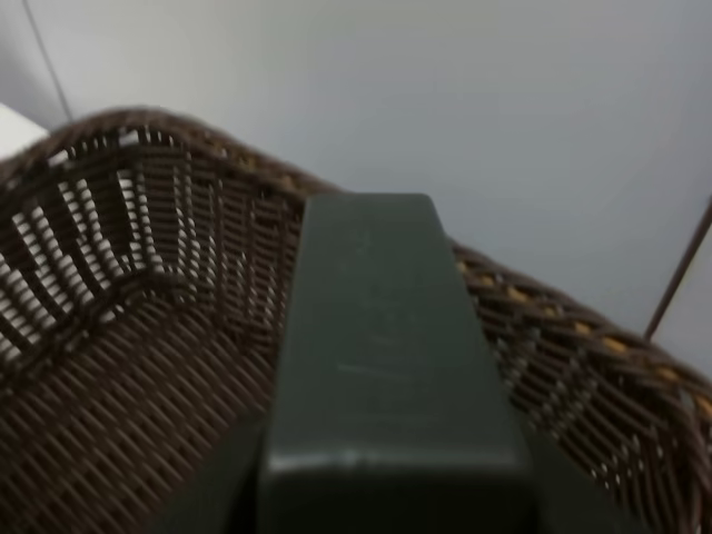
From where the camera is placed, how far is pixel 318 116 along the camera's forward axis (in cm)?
37.0

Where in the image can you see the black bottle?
(389, 368)

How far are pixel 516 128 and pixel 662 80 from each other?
6.5 centimetres

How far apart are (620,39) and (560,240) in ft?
0.328

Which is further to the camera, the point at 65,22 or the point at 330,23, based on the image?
the point at 65,22

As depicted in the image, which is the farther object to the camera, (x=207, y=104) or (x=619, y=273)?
(x=207, y=104)

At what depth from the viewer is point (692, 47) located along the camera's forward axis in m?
0.240

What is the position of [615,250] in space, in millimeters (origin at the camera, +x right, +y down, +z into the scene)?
(119, -9, 308)

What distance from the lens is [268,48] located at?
36.2cm

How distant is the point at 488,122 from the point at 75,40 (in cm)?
30.4

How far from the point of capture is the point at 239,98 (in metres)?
0.400

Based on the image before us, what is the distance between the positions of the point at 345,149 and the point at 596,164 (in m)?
0.139

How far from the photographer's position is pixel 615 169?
285mm

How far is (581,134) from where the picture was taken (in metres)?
0.285

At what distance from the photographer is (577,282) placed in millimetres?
332

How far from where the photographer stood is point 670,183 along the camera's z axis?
0.274 metres

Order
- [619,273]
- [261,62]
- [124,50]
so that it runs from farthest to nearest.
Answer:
1. [124,50]
2. [261,62]
3. [619,273]

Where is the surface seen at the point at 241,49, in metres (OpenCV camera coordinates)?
(-0.063, -0.123, 0.375)
